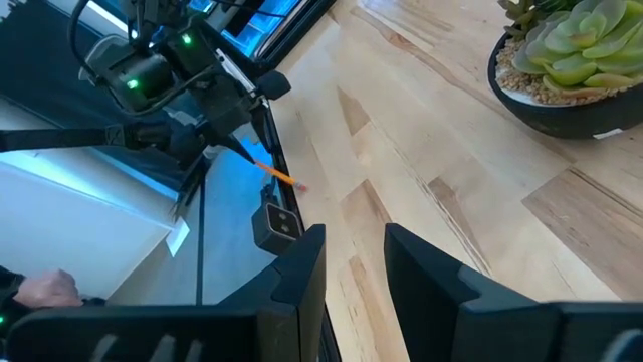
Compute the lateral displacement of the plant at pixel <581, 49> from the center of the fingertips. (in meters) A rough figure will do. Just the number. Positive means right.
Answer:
+0.12
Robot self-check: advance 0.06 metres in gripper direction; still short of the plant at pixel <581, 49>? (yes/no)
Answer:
yes
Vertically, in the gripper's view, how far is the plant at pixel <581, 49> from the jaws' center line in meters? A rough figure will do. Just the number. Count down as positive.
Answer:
-0.06
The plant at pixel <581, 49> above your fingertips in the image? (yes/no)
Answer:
yes
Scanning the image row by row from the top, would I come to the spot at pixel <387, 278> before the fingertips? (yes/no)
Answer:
no
